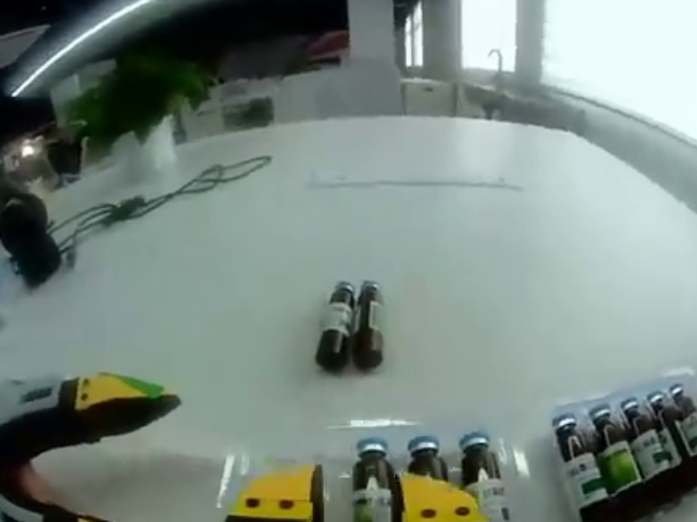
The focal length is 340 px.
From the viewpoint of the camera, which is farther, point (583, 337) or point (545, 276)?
point (545, 276)

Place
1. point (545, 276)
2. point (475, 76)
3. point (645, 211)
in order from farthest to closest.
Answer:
point (475, 76), point (645, 211), point (545, 276)

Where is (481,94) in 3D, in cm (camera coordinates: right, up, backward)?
(85.4, 113.9, -190.6)

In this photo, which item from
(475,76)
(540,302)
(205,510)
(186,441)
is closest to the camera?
(205,510)

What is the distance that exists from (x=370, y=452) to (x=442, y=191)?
351 millimetres

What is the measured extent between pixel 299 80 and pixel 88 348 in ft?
7.85

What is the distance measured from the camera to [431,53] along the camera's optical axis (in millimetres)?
3098

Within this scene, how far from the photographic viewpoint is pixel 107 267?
1.118 feet

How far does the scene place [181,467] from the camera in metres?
0.14

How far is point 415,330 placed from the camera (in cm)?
21.4

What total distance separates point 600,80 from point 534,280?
5.827 feet

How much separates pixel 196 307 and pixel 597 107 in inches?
70.84

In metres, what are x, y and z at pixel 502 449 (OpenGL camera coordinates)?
(0.078, -0.093, -0.136)

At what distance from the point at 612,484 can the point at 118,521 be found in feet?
0.84

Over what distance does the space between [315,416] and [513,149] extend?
0.65 m

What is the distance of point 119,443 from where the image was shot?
15.0 centimetres

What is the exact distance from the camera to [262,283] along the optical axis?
0.900 feet

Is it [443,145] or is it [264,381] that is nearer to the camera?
[264,381]

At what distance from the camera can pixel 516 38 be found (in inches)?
76.81

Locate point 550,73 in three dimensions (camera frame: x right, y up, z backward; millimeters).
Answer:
(1259, 1276, -1634)

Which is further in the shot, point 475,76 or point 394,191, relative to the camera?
point 475,76

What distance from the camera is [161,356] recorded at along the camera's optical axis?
212mm

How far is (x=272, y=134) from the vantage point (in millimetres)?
866
